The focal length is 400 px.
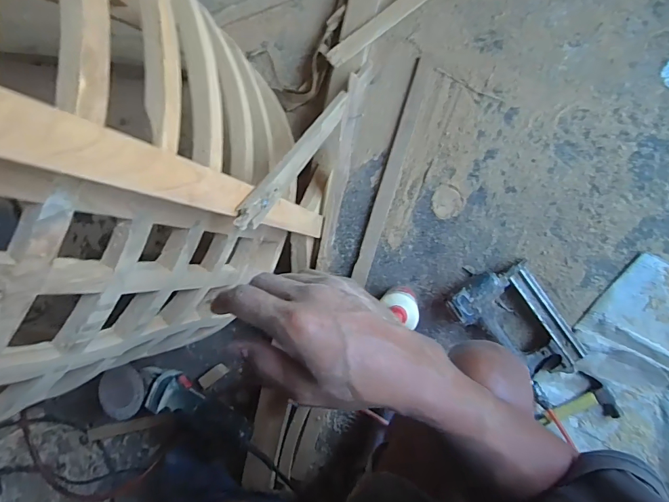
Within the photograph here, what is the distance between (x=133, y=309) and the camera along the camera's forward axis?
17.51 inches

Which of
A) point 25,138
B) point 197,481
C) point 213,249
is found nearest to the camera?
point 25,138

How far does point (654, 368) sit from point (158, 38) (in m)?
0.860

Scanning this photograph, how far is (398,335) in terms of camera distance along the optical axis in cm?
26.3

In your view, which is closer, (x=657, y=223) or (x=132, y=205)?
(x=132, y=205)

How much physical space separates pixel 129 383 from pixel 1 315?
47.4 centimetres

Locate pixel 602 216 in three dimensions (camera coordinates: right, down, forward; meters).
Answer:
(0.482, -0.062, 0.686)

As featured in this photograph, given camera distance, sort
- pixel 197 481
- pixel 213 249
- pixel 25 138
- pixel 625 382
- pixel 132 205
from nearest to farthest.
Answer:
pixel 25 138
pixel 132 205
pixel 213 249
pixel 625 382
pixel 197 481

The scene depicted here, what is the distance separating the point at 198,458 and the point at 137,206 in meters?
0.601

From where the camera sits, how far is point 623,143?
68.9 cm

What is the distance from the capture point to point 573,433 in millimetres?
673

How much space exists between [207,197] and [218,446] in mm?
593

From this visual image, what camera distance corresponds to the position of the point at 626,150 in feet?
2.256

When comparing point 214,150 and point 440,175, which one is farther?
point 440,175

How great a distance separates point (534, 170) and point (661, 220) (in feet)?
0.764

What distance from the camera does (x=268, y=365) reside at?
267 millimetres

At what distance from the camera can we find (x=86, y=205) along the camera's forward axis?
0.323m

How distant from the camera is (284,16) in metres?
0.819

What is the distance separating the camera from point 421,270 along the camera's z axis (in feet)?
2.446

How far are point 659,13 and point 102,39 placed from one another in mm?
897

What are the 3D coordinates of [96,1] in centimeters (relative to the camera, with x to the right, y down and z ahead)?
(-17.3, -18.3, 30.8)

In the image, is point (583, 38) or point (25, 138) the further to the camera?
point (583, 38)

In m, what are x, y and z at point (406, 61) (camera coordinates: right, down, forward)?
(0.138, -0.358, 0.751)
